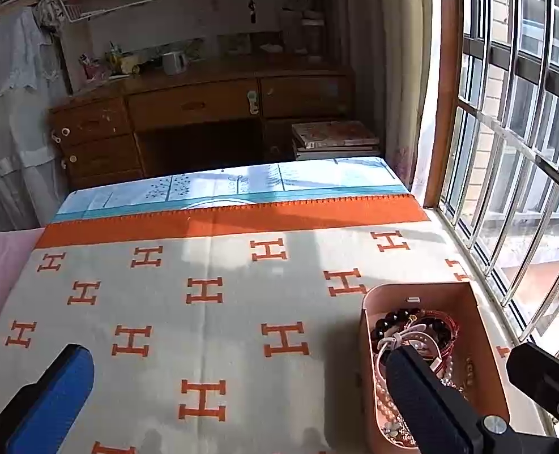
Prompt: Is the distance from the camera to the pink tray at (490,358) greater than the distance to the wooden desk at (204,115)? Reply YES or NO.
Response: NO.

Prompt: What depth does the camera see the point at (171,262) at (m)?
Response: 0.467m.

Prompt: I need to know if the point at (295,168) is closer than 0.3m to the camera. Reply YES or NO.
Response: NO.

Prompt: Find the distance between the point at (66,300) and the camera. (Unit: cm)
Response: 40.9cm.

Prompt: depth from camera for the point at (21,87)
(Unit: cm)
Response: 107.2cm.

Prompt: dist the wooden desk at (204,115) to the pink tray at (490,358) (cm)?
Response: 119.2cm.

